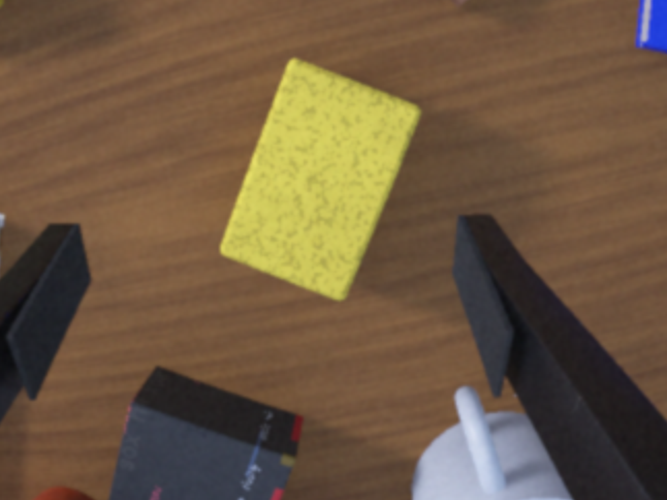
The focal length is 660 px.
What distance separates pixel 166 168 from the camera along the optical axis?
0.296 m

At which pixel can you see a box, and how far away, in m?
(199, 476), 0.287 m

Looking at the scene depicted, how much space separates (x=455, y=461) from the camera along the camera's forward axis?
29.2 centimetres

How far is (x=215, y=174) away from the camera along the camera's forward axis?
29.5cm

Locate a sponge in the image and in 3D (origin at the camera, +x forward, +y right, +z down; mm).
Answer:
(319, 178), at (262, -6, -28)

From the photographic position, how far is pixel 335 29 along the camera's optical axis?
0.909 feet

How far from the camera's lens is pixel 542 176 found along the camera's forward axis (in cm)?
28.9

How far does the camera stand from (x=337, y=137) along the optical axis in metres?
0.258

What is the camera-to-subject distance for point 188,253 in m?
0.305
